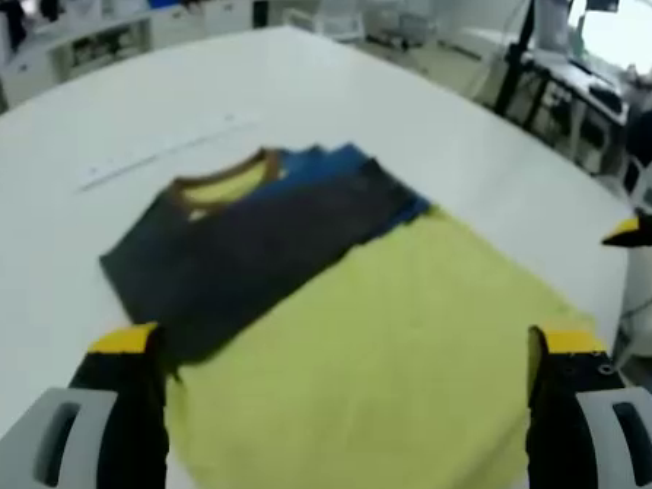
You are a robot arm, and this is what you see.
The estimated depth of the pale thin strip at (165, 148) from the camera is 383 millimeters.
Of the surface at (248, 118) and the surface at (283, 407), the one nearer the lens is the surface at (283, 407).
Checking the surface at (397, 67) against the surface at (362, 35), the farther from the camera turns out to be the surface at (362, 35).
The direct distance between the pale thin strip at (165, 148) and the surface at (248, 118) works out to 140 millimeters.
